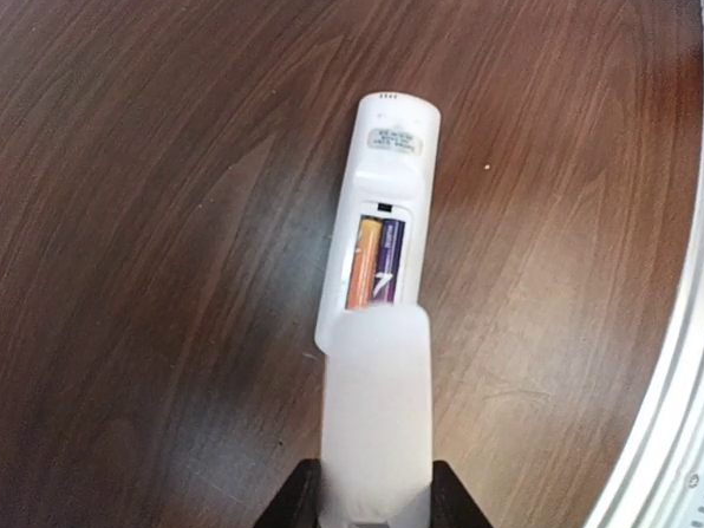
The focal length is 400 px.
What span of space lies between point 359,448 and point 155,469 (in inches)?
6.56

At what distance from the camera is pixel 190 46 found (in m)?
0.227

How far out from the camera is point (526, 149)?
21.3 centimetres

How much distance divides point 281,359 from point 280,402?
0.022 metres

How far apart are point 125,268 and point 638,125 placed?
34.4 cm

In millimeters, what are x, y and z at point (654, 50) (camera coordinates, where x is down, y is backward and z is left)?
(-182, -232, -251)

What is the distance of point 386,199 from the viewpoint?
0.186m

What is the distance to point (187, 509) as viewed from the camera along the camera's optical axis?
179 mm

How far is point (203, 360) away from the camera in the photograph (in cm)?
19.4

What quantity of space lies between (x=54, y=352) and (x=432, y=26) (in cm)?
31.7

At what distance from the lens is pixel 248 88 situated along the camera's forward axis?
8.66 inches

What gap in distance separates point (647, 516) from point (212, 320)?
298mm

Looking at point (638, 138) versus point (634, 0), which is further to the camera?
point (634, 0)

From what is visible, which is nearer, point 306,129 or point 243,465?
point 243,465

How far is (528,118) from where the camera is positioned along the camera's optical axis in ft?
0.712

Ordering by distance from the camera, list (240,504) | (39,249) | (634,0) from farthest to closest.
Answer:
(634,0) → (39,249) → (240,504)

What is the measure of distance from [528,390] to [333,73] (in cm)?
21.2

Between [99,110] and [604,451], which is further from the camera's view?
[99,110]

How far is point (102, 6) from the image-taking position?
23.9cm

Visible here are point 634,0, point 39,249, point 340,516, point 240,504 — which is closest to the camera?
point 340,516

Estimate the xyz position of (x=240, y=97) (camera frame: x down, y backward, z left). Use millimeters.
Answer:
(-100, -219, 68)

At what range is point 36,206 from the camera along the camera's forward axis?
209mm

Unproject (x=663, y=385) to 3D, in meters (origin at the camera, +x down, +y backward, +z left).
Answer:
(0.076, -0.188, -0.194)
